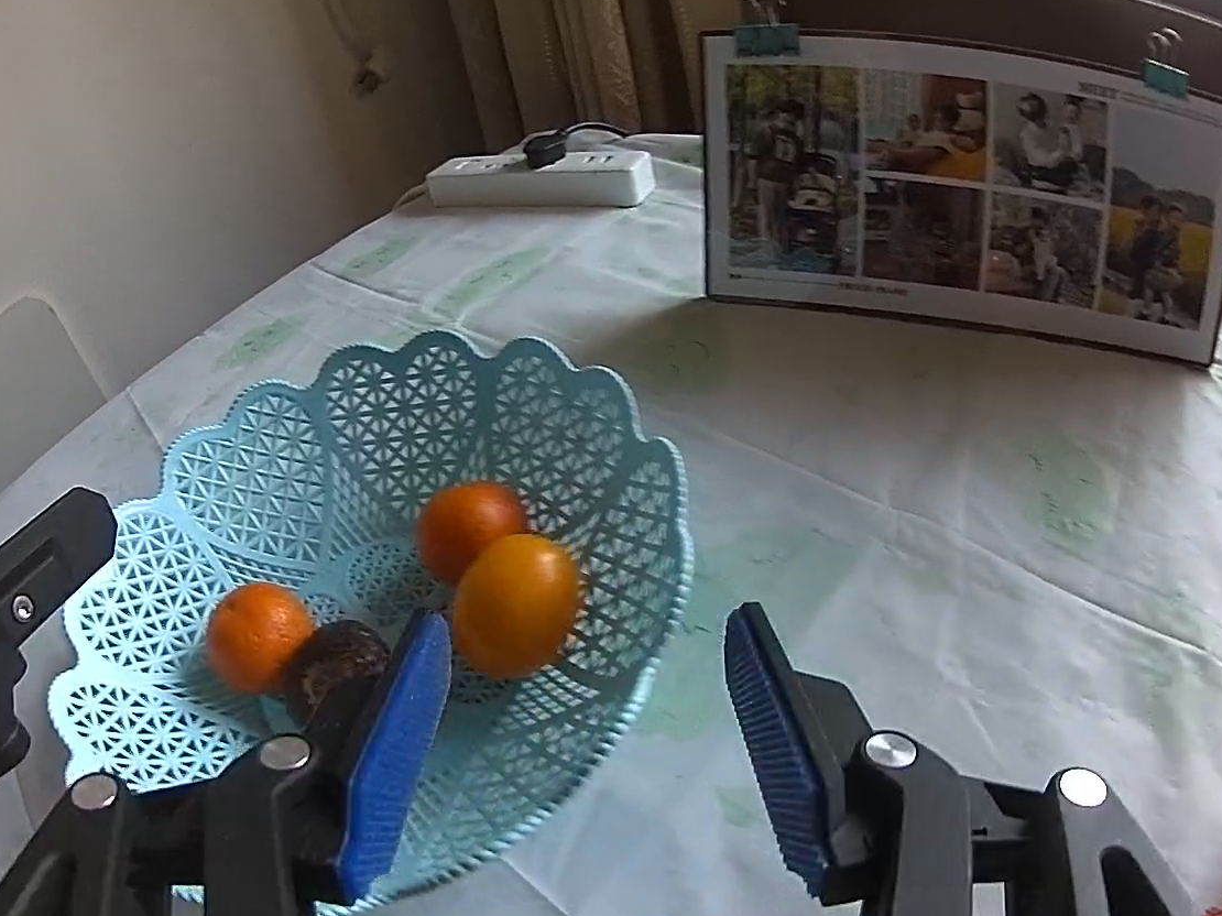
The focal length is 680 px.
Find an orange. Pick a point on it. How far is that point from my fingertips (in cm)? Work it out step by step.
Where the fingertips would meet: at (592, 635), depth ≈ 12.9 cm
Orange: at (516, 603), depth ≈ 18.4 cm
Ahead = object depth − fingertip depth = 18.4 − 12.9 = 5.5 cm
Right of the fingertips ≈ -2.1 cm
Down from the fingertips ≈ 0.7 cm
Total distance = √(ahead² + right² + down²) = √(5.5² + (-2.1)² + 0.7²) = 5.9 cm
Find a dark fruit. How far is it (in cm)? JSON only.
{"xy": [339, 653], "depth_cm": 18.9}
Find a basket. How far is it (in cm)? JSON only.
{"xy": [308, 489], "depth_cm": 26.3}
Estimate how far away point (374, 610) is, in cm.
23.1
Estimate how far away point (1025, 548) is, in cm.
20.3
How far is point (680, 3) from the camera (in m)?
0.623
